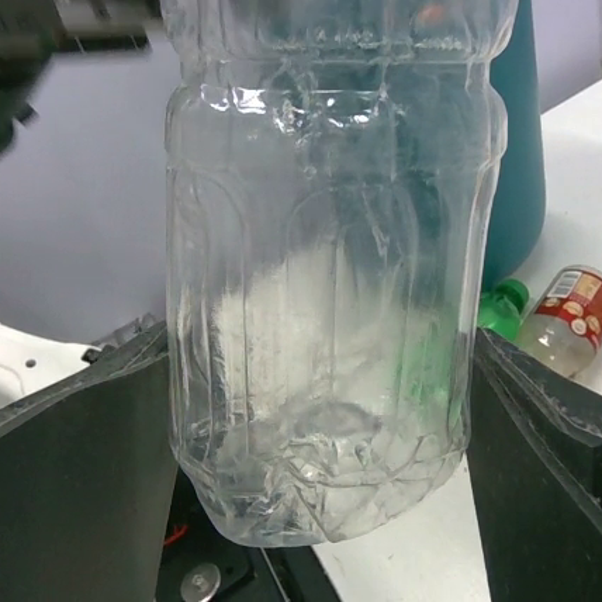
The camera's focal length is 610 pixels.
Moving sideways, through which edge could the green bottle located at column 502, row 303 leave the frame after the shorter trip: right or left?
right
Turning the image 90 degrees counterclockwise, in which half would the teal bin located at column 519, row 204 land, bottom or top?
top
